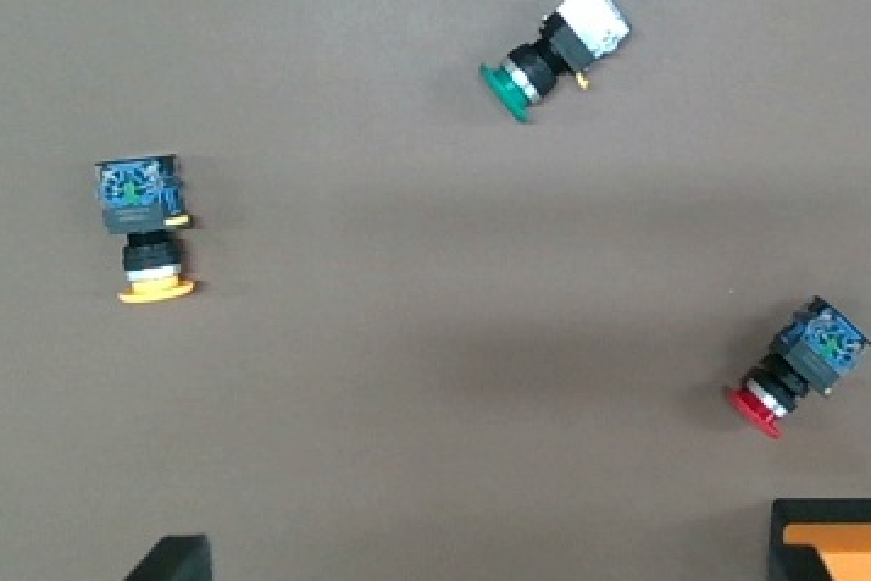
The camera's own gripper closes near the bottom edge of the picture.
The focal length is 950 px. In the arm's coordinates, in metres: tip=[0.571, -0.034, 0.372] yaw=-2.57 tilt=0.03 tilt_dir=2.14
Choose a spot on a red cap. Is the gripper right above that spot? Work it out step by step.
Red cap: pixel (740, 399)
Where the gripper would land: (534, 225)
Error right in the image ≈ 0.114 m
Error up in the image ≈ -0.098 m
Image right, in the arm's axes = (cos(yaw), sin(yaw)) = (cos(-2.57), sin(-2.57)) = (-0.841, -0.541)
Image up, in the arm's axes = (-sin(yaw), cos(yaw)) = (0.541, -0.841)
Move = error right × image right + error up × image up = 0.114 × (-0.841, -0.541) + (-0.098) × (0.541, -0.841) = (-0.149, 0.021) m
Target = tip + move = (0.571, -0.034) + (-0.149, 0.021) = (0.422, -0.013) m
Distance to move = √((-0.149)² + 0.021²) = 0.150 m
Lined up (within 0.02 m)? 0.150 ≥ 0.02, so no
